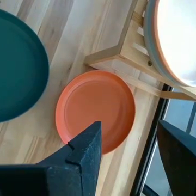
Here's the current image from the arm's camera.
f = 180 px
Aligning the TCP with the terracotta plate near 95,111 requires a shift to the left.
